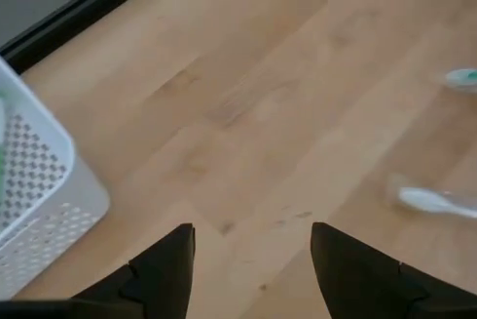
Horizontal alignment with the perforated white basket at x=54, y=195 requires moving which way, left or right? Return JSON.
Answer: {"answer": "left"}
Is the perforated white basket at x=54, y=195 still farther away than 0.1 meters along the line the tool tip is pointing? Return JSON.
Answer: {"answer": false}
